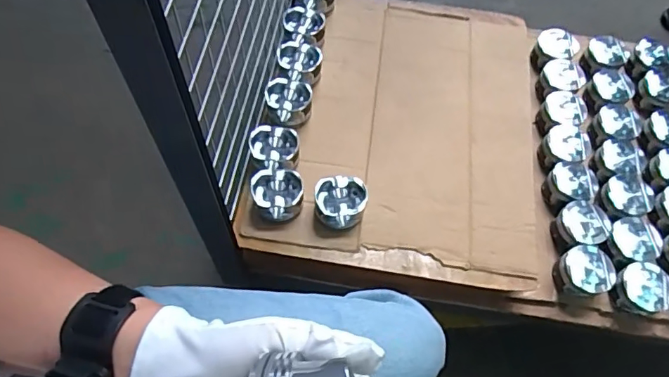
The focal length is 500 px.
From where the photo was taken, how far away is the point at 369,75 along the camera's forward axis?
1041mm

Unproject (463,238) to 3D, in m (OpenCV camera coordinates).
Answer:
(0.219, 0.084, 0.851)

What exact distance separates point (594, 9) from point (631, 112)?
2.267 feet

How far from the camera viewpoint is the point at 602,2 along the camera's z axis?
1.548 m

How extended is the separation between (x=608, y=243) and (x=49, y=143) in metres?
1.271

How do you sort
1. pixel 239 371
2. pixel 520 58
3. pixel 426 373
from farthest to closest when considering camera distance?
pixel 520 58 > pixel 426 373 > pixel 239 371

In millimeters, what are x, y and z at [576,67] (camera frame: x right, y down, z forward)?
(527, -262, 1090)

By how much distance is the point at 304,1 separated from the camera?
107.6cm

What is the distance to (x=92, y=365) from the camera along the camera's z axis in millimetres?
304

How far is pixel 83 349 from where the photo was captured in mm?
306

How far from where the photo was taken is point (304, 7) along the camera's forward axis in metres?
1.060

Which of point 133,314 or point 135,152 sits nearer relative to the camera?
point 133,314

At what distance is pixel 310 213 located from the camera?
85.5 cm

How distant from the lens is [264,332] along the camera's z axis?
29.2cm

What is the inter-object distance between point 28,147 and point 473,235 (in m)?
1.092

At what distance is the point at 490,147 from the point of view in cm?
94.6

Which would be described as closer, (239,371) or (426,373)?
(239,371)

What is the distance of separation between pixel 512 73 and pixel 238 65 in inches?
22.67

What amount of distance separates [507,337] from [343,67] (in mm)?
674

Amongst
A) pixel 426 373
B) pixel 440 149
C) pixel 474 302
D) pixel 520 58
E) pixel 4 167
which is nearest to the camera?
pixel 426 373

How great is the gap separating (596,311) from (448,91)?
0.490 m

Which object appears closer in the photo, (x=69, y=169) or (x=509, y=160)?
(x=509, y=160)

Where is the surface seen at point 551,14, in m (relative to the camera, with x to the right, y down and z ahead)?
(0.694, -0.555, 1.597)
